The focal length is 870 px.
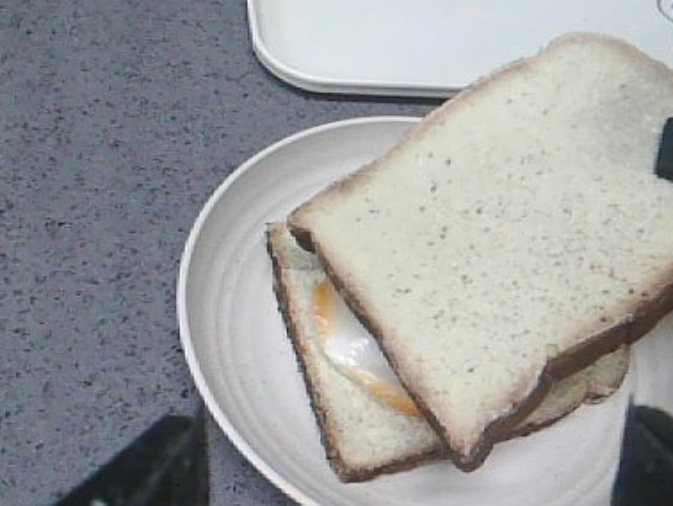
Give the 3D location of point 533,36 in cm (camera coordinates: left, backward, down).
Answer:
(-11.1, -48.9, -12.2)

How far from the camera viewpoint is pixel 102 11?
438 mm

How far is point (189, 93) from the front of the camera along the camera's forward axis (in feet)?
1.356

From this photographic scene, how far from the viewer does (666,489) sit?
9.2 cm

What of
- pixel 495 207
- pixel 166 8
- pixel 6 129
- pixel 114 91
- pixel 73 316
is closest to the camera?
pixel 495 207

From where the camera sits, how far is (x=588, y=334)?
10.67 inches

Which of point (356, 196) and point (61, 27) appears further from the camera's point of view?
point (61, 27)

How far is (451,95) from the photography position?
437 mm

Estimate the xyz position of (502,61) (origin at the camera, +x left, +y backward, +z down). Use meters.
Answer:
(-0.090, -0.470, -0.104)

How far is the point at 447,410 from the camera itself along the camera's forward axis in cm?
27.1

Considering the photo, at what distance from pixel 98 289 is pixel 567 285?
0.175m

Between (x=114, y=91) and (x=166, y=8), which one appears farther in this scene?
(x=166, y=8)

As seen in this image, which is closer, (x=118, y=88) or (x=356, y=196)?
(x=356, y=196)

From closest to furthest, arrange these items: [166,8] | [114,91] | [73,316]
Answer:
[73,316] → [114,91] → [166,8]

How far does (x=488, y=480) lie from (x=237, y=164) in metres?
0.175

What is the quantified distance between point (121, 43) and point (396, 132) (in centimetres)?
14.1

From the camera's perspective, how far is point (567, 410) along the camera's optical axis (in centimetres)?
32.3

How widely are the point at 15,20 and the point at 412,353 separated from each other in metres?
0.265

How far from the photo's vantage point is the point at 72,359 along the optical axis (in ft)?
1.047

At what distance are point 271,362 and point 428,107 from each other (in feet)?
0.571

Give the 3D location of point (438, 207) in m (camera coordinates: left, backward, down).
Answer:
(-0.036, -0.304, -0.016)

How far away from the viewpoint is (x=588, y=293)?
276mm

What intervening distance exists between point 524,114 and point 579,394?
0.351ft
